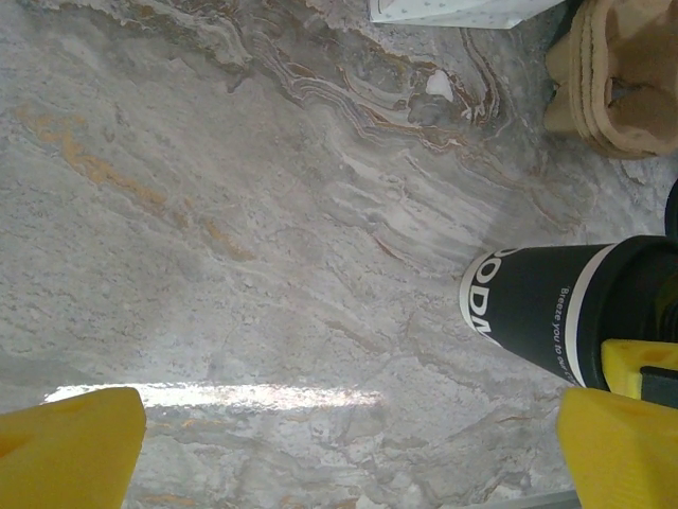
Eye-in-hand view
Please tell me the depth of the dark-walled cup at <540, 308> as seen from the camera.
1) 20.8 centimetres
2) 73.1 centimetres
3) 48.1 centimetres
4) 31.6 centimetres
1
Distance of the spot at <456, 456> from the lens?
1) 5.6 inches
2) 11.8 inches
2
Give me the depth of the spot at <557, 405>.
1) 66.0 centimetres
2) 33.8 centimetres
2
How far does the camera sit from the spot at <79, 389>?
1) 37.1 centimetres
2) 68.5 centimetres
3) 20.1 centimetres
3
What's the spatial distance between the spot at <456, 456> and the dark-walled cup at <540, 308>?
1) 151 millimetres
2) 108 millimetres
1
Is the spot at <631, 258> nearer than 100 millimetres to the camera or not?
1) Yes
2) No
2
